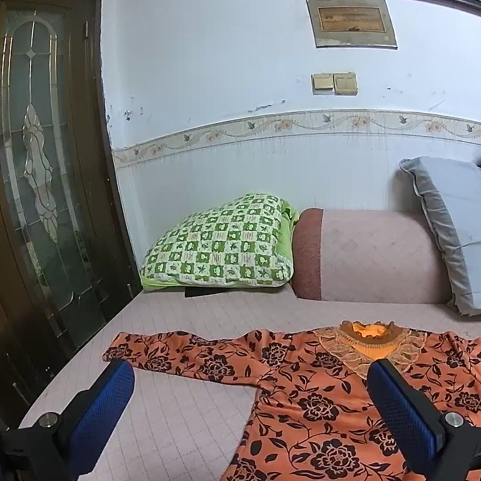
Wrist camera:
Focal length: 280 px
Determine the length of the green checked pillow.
Roughly 47.8cm.
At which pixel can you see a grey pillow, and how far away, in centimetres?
(470, 238), 57.3cm
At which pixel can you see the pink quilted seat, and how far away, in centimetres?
(170, 426), 44.0cm
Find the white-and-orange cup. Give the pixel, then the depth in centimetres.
I can't tell, because I don't see any white-and-orange cup.
